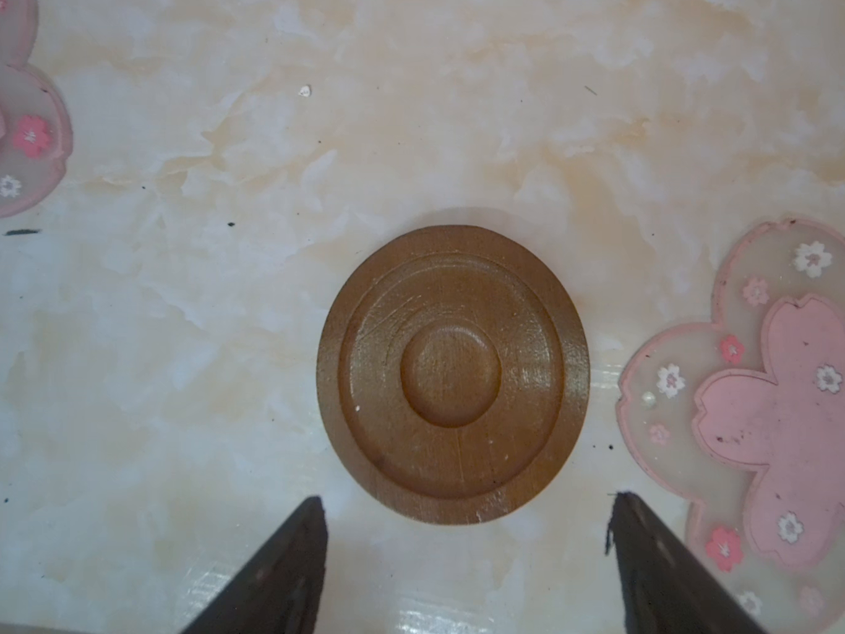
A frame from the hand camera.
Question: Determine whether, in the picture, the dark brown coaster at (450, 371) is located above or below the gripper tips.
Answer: The dark brown coaster at (450, 371) appears above the gripper tips in the picture.

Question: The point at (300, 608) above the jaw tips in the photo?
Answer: No.

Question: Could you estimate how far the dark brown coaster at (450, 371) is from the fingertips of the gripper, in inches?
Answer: 2.9 inches from the fingertips.

